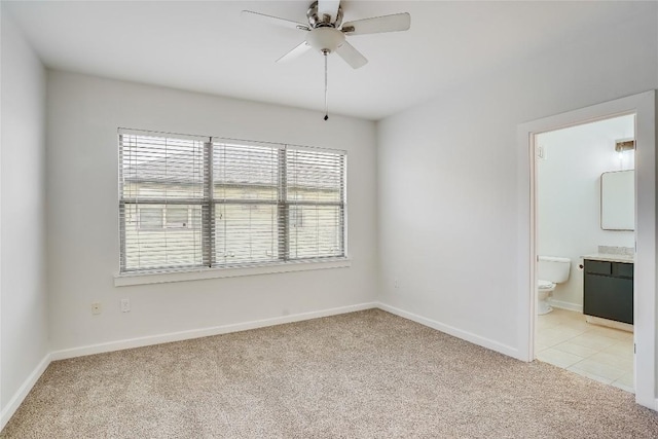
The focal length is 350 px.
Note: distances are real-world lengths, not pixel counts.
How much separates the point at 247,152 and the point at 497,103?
2.57 m

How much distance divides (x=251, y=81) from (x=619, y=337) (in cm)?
449

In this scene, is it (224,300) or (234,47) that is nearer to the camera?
(234,47)

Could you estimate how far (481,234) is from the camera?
337 centimetres

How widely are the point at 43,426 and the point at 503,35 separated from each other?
12.9 feet

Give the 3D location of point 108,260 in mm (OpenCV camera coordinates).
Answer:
(-2041, 381, 3268)

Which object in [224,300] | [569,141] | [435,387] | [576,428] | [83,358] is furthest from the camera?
[569,141]

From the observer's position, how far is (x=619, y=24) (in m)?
2.37

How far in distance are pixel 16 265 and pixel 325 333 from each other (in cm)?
263

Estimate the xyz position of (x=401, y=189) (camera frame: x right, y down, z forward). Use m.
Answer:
(0.89, -0.37, 4.36)

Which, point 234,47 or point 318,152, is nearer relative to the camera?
point 234,47

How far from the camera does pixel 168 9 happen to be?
86.3 inches

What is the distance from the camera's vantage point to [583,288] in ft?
13.7

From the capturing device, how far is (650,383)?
7.37ft

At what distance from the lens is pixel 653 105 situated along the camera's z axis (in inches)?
87.2

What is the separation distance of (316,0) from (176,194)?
2.32 metres

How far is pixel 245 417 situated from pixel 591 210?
15.4ft

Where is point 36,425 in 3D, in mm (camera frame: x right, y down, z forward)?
(-1755, 1234, 2119)

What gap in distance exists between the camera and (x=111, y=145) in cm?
328

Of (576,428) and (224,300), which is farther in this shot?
(224,300)

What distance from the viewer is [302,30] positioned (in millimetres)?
2289

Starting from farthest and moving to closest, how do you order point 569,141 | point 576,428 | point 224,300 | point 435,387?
point 569,141 > point 224,300 > point 435,387 > point 576,428

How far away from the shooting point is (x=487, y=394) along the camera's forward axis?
245 centimetres
